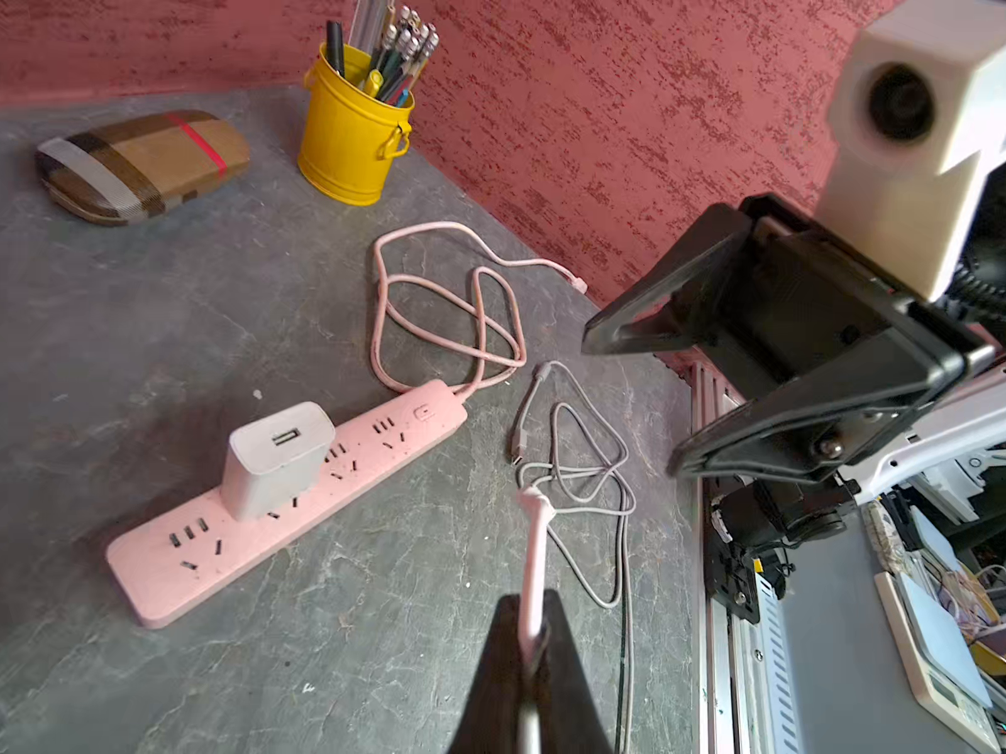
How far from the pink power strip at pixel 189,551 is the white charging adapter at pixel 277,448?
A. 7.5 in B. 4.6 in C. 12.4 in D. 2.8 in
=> D
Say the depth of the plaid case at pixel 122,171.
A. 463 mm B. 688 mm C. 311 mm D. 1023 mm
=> C
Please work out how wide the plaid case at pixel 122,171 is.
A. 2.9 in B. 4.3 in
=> A
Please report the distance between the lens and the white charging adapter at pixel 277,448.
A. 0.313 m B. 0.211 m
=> B
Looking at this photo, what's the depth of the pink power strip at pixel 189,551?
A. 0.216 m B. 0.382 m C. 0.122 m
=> A
